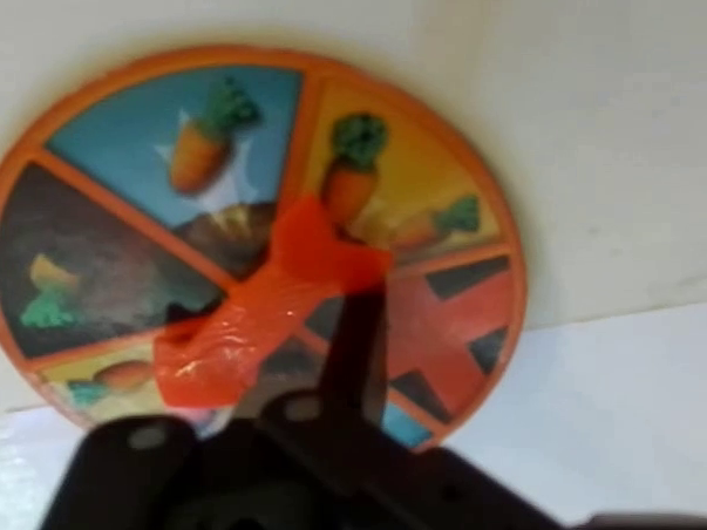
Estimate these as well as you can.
### Depth comparison between the round game spinner at (x=235, y=233) and pixel (x=527, y=462): which is farther?
pixel (x=527, y=462)

### I want to know how far pixel (x=544, y=0) is from the camera. Answer in m. Just the number.
0.130

### How far from the camera would you say pixel (x=190, y=269) is? Answer in m. Just the number.
0.157

### Depth to pixel (x=451, y=178), please. Answer in m. Just the number.
0.147

